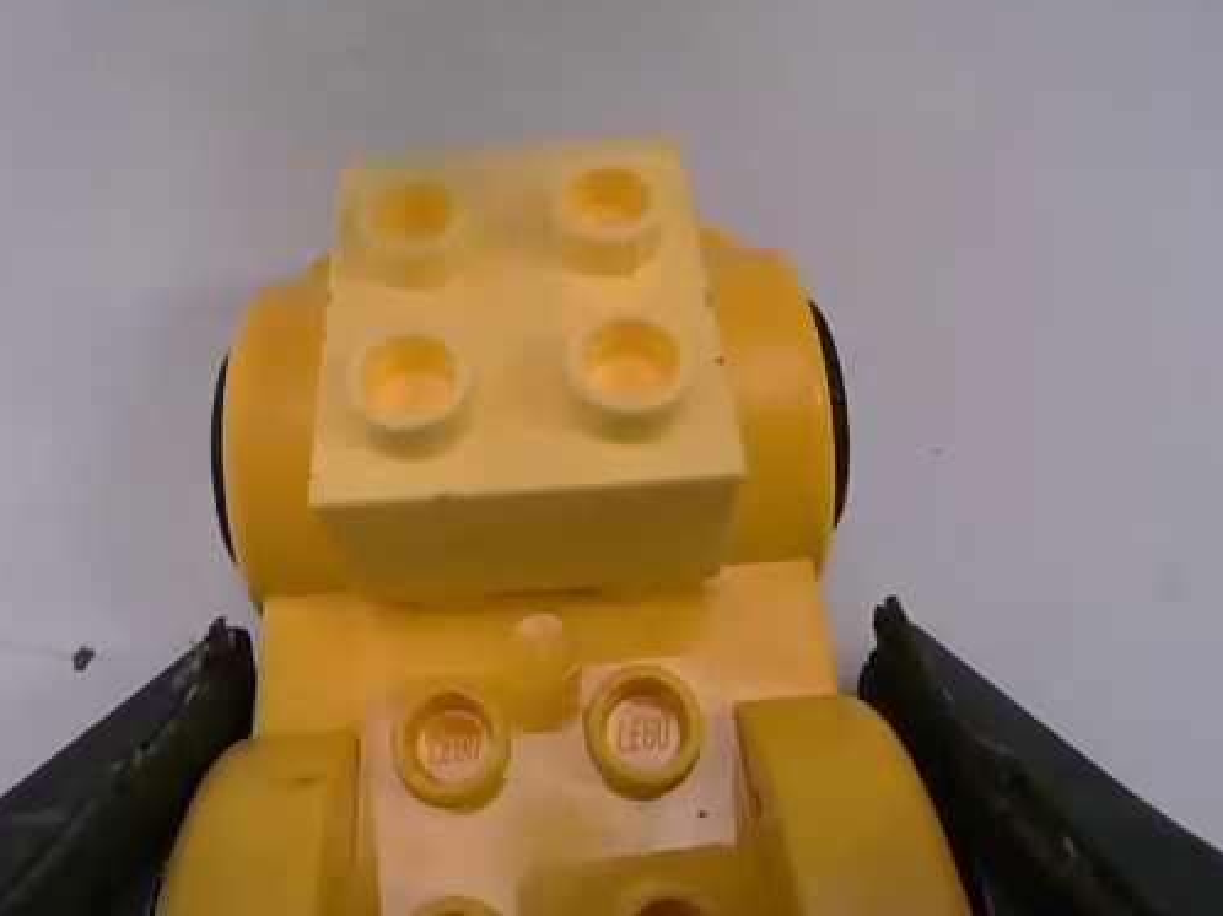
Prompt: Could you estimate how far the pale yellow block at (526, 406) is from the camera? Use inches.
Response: 2.9 in

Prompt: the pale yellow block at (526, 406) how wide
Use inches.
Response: 1.2 in

